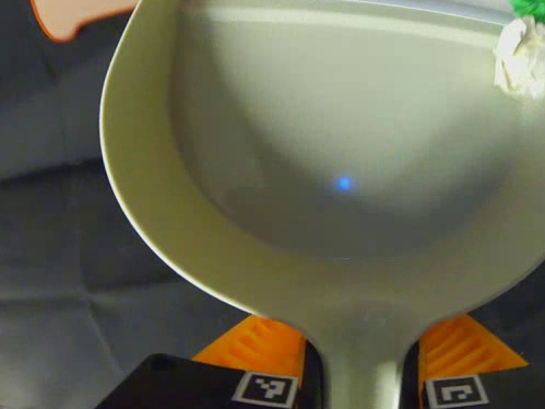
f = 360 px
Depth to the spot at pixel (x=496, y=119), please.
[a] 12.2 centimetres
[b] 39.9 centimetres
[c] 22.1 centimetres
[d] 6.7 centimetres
a
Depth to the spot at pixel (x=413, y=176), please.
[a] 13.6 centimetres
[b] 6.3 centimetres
a
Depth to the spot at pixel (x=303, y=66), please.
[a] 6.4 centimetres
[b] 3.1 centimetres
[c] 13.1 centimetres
c
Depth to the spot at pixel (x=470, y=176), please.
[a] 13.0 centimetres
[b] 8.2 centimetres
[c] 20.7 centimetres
a
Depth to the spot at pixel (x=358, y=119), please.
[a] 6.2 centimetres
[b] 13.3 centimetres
b
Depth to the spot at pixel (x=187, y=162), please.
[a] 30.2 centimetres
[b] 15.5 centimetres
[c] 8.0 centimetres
b
